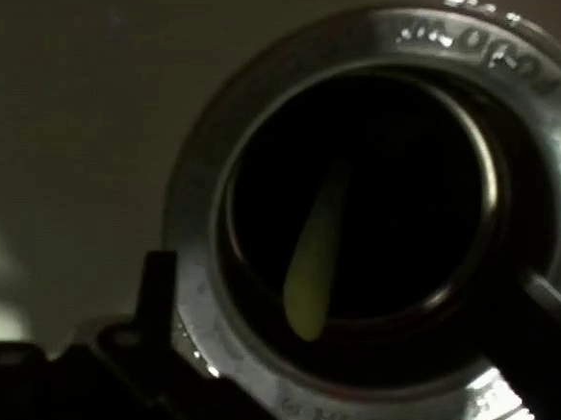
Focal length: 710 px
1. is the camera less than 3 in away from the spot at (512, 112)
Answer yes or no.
No.
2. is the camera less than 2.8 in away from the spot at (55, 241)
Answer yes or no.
No.
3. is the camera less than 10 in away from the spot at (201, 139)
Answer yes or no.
Yes.
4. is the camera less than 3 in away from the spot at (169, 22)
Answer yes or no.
No.
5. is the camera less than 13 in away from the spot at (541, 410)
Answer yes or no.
Yes.
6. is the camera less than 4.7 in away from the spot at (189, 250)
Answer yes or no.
No.
